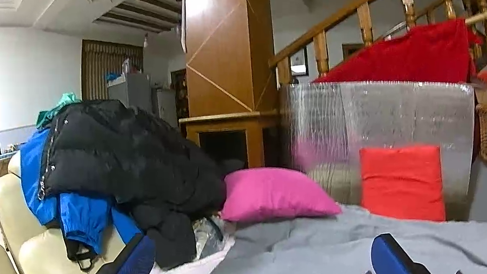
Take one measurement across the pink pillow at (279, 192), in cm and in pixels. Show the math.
Actual size ≈ 33.4 cm
Opposite edges: (227, 197), (323, 189)
Apparent size = √((323 - 227)² + (197 - 189)²) = 96 px
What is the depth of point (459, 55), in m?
0.871
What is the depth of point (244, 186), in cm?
84.1
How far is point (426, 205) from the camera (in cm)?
90.1
